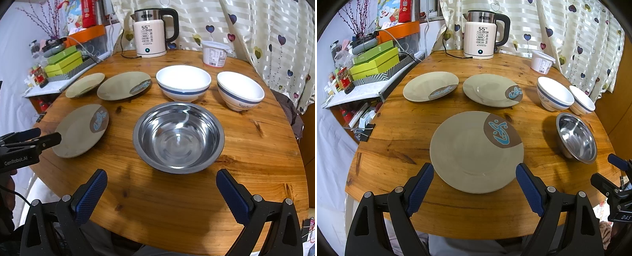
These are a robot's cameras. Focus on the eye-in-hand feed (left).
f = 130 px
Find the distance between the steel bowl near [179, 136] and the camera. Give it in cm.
The steel bowl near [179, 136] sits about 22 cm away.
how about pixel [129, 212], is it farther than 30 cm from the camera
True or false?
False
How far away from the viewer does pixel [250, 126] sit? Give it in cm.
22 cm from the camera.
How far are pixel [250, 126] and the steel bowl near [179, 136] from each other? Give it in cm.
Close to 16 cm.
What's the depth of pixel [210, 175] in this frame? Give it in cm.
It's roughly 17 cm from the lens.
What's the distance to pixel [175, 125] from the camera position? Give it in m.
That's 0.23 m.
